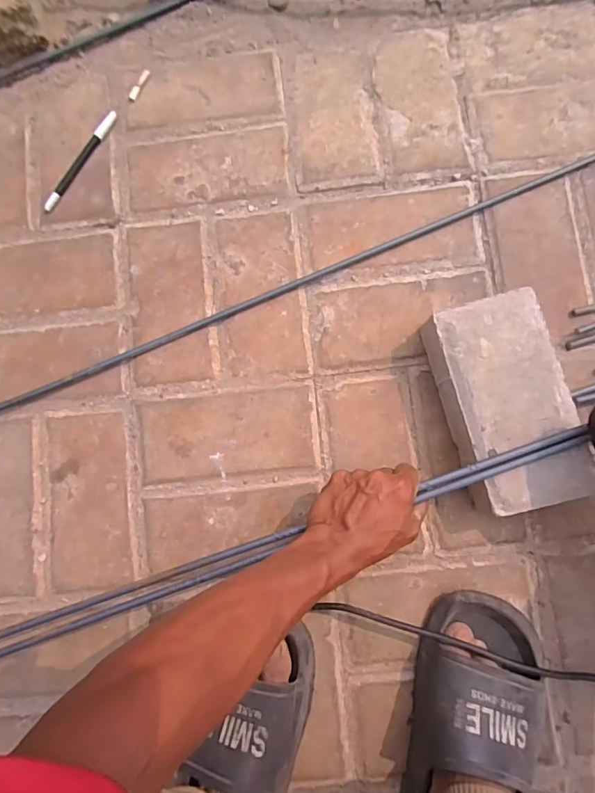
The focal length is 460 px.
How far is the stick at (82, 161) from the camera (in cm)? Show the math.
Opposite edges: (116, 112), (42, 212)
True size ~ 15.1 cm
Apparent size = sqrt((116 - 42)**2 + (212 - 112)**2) = 124 px
Depth = focal length * true size / apparent size = 460 * 15.1 / 124 = 56.0 cm
